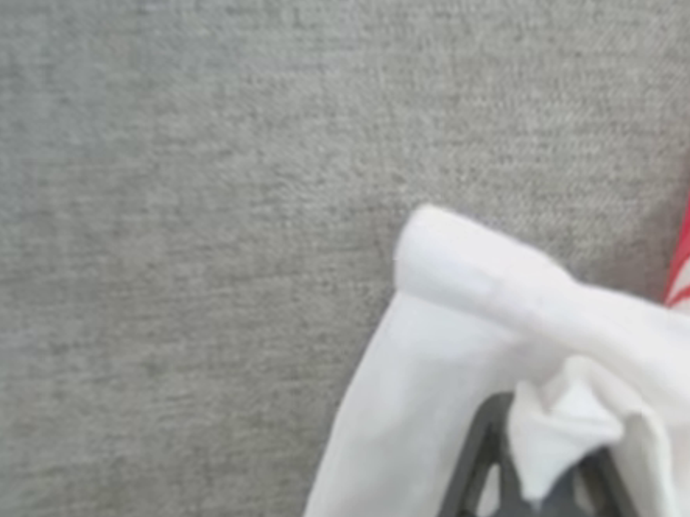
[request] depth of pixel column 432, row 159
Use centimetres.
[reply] Pixel column 432, row 159 sits about 12.0 cm away.
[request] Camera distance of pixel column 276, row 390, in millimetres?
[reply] 114 mm or so.
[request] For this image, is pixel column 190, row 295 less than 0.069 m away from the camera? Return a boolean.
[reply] False
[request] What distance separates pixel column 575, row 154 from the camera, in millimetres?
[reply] Looks like 119 mm.
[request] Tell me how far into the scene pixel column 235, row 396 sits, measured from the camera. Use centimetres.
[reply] I'd estimate 11.4 cm.
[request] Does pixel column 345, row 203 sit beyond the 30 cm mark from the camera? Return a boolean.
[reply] False
